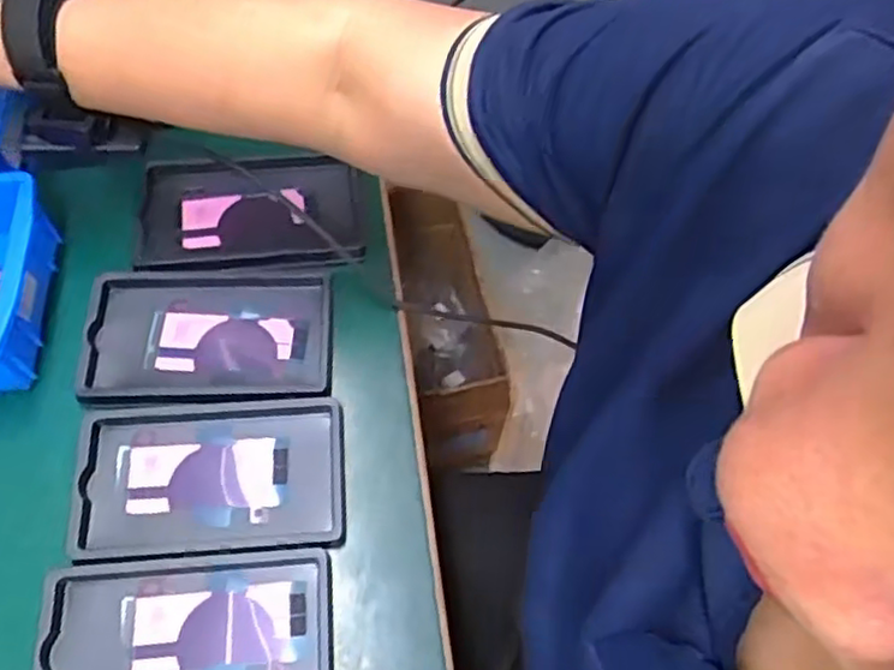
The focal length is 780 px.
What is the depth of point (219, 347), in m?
0.52
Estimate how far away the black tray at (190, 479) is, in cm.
48.4
